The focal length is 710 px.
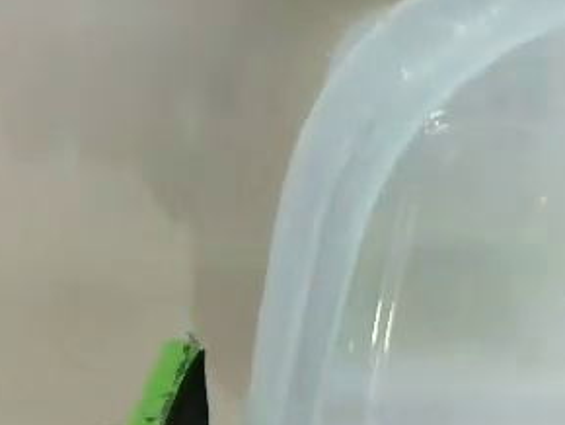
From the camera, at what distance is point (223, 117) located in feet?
0.56

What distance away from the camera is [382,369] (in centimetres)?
20.9

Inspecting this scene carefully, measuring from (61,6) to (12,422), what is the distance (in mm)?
125

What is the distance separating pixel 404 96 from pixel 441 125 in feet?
0.05

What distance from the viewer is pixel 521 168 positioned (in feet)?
0.61

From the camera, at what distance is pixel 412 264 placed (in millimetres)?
195

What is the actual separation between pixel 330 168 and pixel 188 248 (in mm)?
43

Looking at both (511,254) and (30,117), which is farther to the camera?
(511,254)

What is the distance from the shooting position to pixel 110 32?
0.522 ft

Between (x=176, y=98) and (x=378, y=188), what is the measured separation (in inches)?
2.16

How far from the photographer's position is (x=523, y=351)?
214 mm

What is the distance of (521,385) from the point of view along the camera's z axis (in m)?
0.22

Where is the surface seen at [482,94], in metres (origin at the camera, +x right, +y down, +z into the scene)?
(0.051, -0.030, 0.175)

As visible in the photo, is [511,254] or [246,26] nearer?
[246,26]

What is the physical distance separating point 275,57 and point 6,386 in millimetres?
124

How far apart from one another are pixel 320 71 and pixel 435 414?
0.12m

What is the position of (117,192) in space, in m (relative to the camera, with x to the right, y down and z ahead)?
(-0.042, -0.005, 0.176)

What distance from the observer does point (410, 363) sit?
0.21 metres

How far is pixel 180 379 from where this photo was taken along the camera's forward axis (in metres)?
0.12

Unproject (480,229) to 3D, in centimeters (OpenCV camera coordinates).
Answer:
(5.5, 0.5, 19.3)

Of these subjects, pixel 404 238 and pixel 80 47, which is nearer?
pixel 80 47
